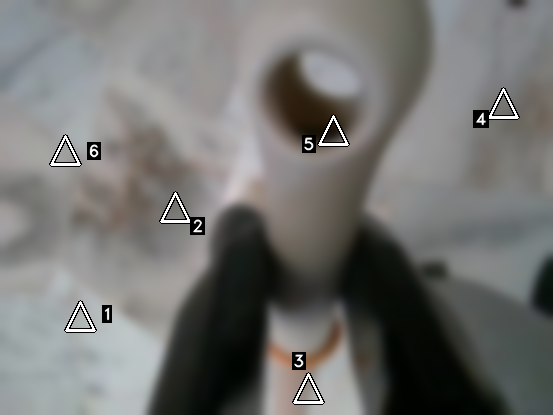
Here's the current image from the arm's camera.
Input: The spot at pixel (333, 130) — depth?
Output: 66 mm
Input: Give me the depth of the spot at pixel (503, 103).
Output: 606 mm
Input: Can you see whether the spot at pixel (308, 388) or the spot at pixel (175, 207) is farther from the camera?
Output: The spot at pixel (175, 207)
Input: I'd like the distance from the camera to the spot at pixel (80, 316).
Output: 754 mm
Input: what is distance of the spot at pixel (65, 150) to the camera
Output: 752 mm
